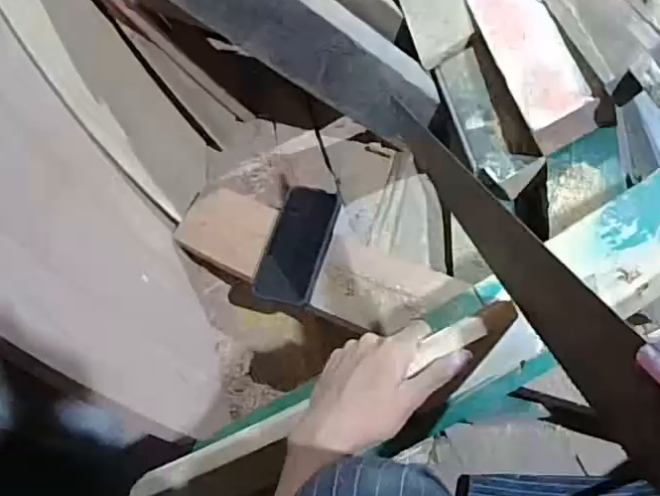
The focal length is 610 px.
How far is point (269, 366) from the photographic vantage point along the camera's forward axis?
0.847m

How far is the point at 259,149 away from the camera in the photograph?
103.3 cm

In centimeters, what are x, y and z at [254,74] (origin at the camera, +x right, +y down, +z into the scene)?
(-14.0, -28.4, 102.6)

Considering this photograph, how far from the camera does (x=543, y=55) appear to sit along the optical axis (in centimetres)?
75.1

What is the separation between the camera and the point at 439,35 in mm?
921

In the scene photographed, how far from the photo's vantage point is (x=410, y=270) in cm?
74.5

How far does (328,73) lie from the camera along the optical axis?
87.4 centimetres

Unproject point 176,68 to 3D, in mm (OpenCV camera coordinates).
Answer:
(-262, -264, 940)

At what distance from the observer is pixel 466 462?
28.50 inches

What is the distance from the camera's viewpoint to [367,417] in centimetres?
45.8

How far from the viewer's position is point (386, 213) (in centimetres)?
93.9
